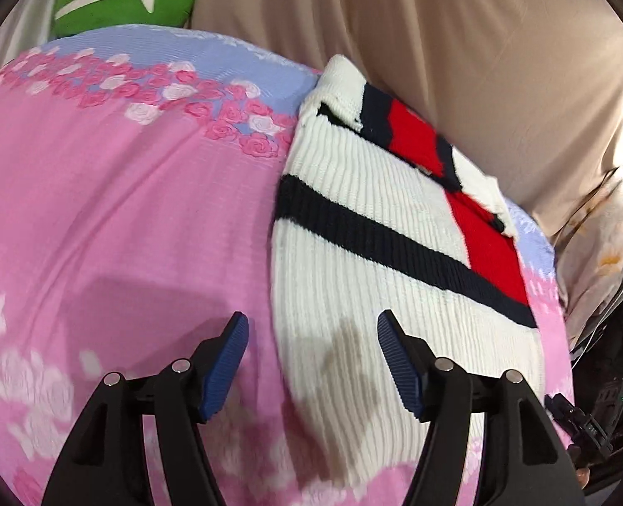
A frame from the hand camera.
(1) So how far is the point at x=337, y=446 from the point at x=415, y=165?
A: 102.9 inches
B: 13.6 inches
C: 26.7 inches
D: 52.4 inches
Solution: B
(2) In the actual world, the point at x=215, y=447 is how far from the point at x=210, y=430 (inches)?
Solution: 0.3 inches
(3) I'm wondering how far the point at x=209, y=260 is from the point at x=356, y=275.
A: 3.7 inches
B: 0.4 inches
C: 0.9 inches
D: 1.8 inches
Solution: A
